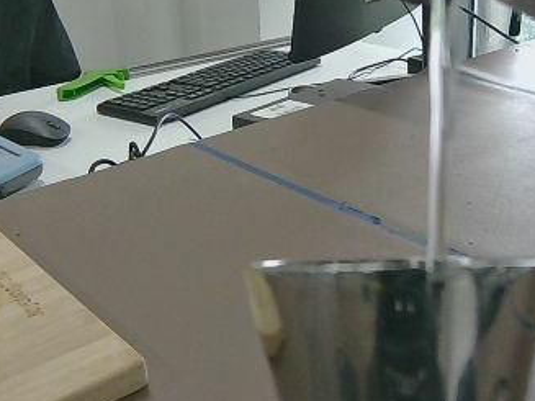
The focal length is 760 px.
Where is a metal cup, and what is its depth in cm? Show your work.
Position in the image: (401, 359)
Endpoints: (277, 386), (526, 386)
Span in the image = 526 - 277 = 249 px
Real span ~ 3.4 cm
Distance from the camera = focal length * real span / span in the image = 760 * 3.4 / 249 = 10.4 cm
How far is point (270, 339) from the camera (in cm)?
10.7
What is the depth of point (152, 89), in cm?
130.4
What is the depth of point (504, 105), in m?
0.904
